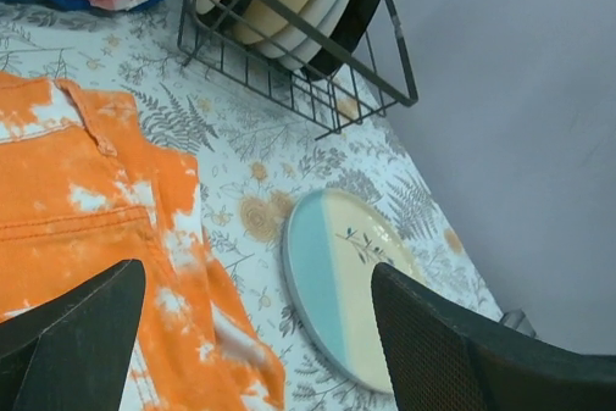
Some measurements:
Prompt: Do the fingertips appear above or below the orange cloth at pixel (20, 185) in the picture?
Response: below

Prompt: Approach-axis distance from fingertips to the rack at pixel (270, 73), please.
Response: roughly 0.368 m

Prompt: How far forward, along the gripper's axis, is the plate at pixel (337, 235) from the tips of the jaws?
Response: roughly 0.208 m

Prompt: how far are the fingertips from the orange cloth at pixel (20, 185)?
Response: roughly 0.169 m

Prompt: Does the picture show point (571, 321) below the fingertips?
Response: yes

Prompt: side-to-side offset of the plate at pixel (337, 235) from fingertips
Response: right 0.078 m

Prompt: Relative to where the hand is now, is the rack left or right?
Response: right

